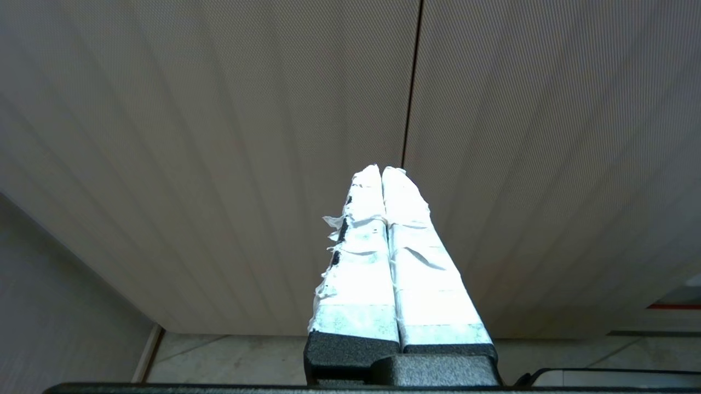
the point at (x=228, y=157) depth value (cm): 32.2
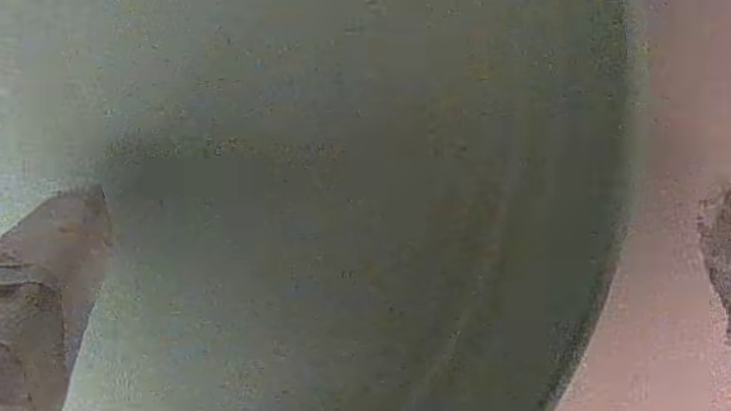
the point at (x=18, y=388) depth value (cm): 8.8
